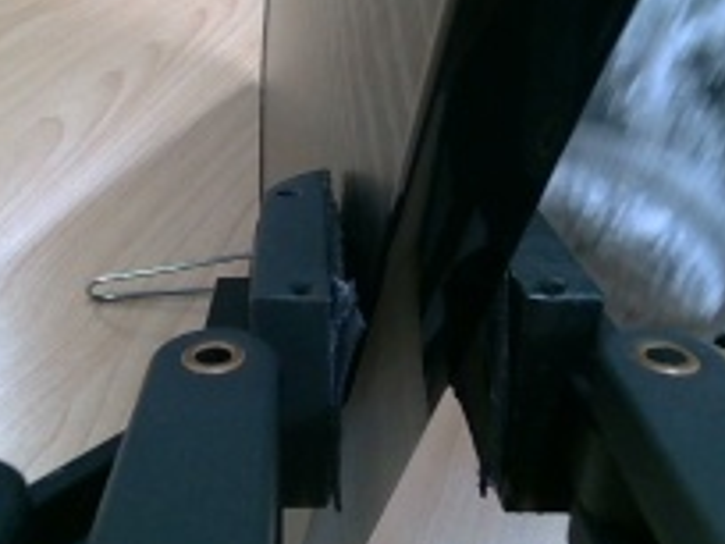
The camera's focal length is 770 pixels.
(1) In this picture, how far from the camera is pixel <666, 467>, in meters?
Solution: It's roughly 0.063 m from the lens.
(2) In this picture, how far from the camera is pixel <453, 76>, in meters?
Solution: It's roughly 0.067 m from the lens.
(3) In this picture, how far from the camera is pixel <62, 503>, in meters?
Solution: It's roughly 0.068 m from the lens.
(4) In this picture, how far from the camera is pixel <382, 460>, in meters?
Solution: It's roughly 0.108 m from the lens.
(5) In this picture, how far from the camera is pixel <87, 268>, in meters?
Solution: It's roughly 0.310 m from the lens.
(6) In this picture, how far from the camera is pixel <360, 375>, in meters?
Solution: It's roughly 0.100 m from the lens.
